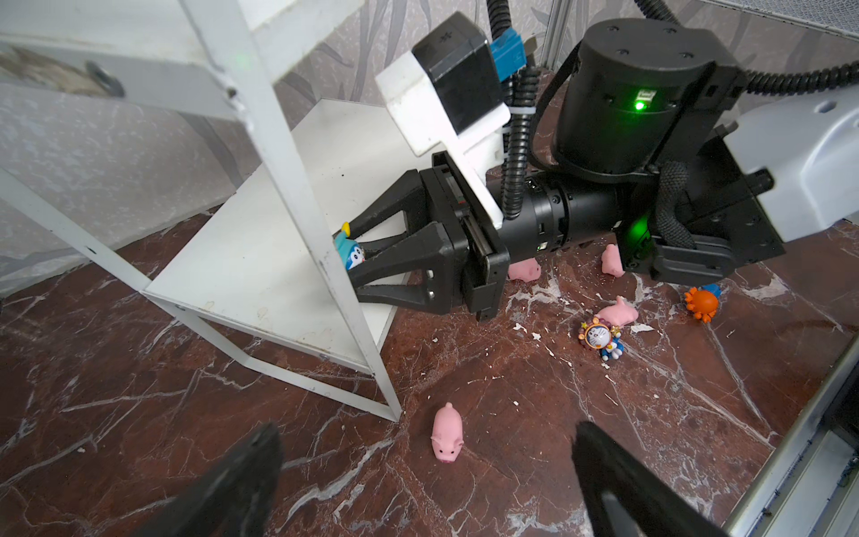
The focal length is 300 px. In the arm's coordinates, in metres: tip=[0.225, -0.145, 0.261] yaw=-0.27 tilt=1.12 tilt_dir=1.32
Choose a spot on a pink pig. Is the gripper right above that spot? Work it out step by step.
Pink pig: pixel (445, 437)
Spot straight below the gripper: (437, 491)
Offset right in the picture ≈ 0.011 m
Offset up in the picture ≈ 0.039 m
Picture right, in the arm's axes = (cos(yaw), sin(yaw)) = (cos(-0.27), sin(-0.27)) = (0.964, -0.267)
Picture up, in the arm's axes = (-sin(yaw), cos(yaw)) = (0.267, 0.964)
Move = offset right · picture right + offset up · picture up = 0.011 · (0.964, -0.267) + 0.039 · (0.267, 0.964) = (0.021, 0.035) m
New position = tip + move = (0.225, -0.145) + (0.021, 0.035) = (0.246, -0.110) m
Length of the move = √(0.021² + 0.035²) = 0.041 m
Lined up (within 0.02 m)? 0.041 ≥ 0.02, so no
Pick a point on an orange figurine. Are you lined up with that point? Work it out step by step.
Orange figurine: pixel (702, 299)
Spot straight below the gripper: (437, 491)
Offset right in the picture ≈ 0.337 m
Offset up in the picture ≈ 0.178 m
Picture right, in the arm's axes = (cos(yaw), sin(yaw)) = (cos(-0.27), sin(-0.27)) = (0.964, -0.267)
Picture up, in the arm's axes = (-sin(yaw), cos(yaw)) = (0.267, 0.964)
Move = offset right · picture right + offset up · picture up = 0.337 · (0.964, -0.267) + 0.178 · (0.267, 0.964) = (0.372, 0.082) m
New position = tip + move = (0.225, -0.145) + (0.372, 0.082) = (0.597, -0.063) m
Length of the move = √(0.372² + 0.082²) = 0.381 m
Lined up (within 0.02 m)? 0.381 ≥ 0.02, so no
